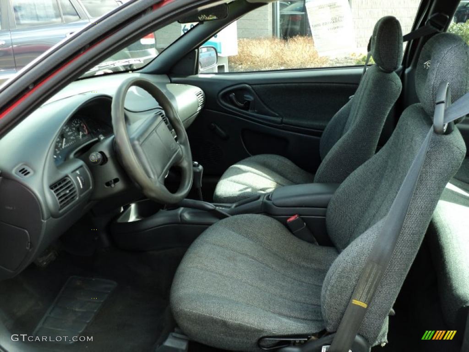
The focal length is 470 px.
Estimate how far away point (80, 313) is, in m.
1.890
